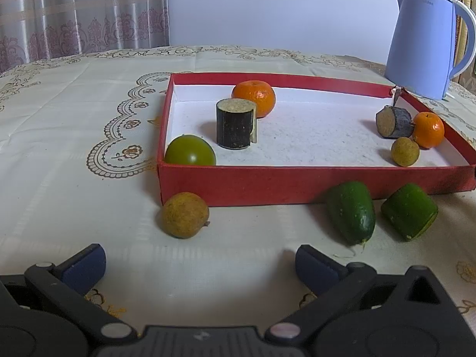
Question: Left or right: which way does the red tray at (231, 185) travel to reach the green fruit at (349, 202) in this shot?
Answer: right

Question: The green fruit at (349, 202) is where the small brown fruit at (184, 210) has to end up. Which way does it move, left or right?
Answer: right

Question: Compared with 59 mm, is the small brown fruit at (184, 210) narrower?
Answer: yes

